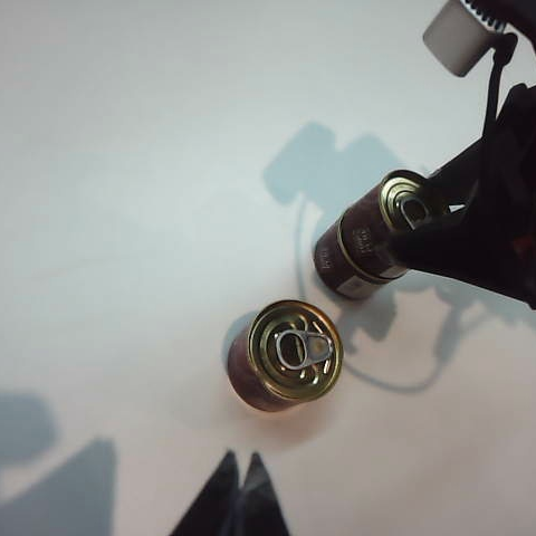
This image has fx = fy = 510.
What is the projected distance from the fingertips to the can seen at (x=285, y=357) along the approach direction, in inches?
5.4 inches
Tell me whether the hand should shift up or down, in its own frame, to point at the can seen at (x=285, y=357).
down
